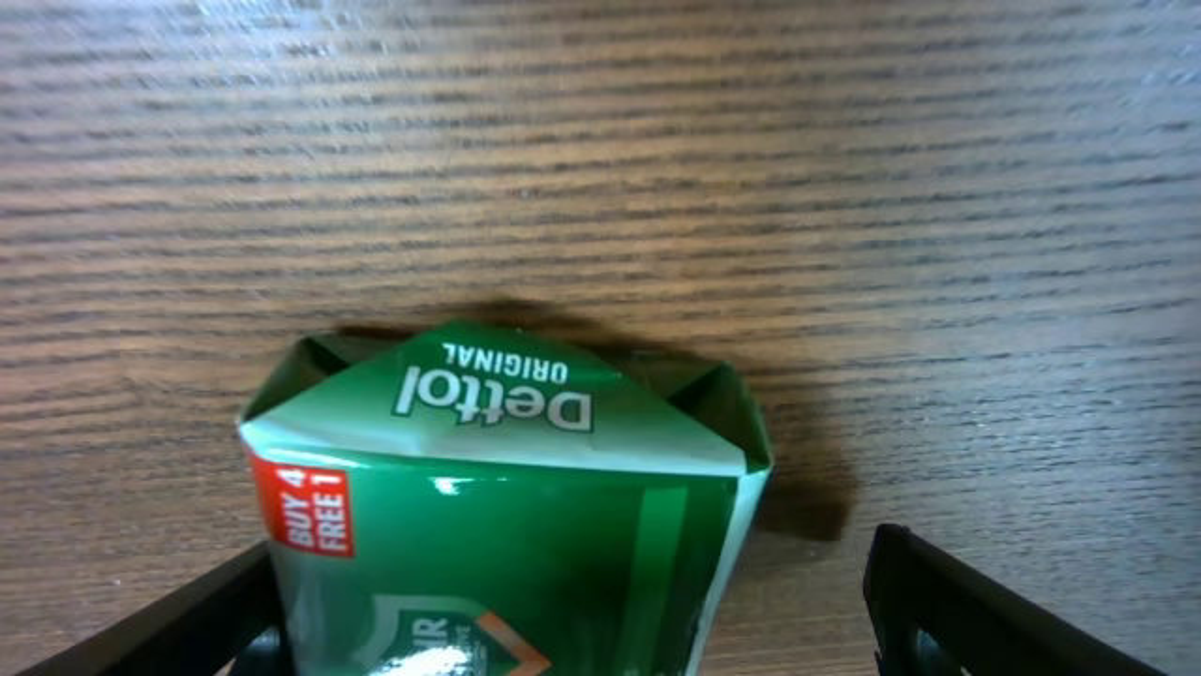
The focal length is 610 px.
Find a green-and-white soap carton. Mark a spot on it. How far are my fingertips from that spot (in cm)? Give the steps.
Where the fingertips would meet: pixel (594, 555), depth ≈ 9.5 cm
Green-and-white soap carton: pixel (511, 479), depth ≈ 6.2 cm
Ahead = object depth − fingertip depth = 6.2 − 9.5 = -3.3 cm
Right of the fingertips ≈ -0.8 cm
Down from the fingertips ≈ -1.9 cm
Total distance = √(ahead² + right² + down²) = √((-3.3)² + (-0.8)² + (-1.9)²) = 3.9 cm
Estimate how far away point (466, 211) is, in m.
0.075
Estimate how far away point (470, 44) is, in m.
0.066
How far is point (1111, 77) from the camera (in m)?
0.068
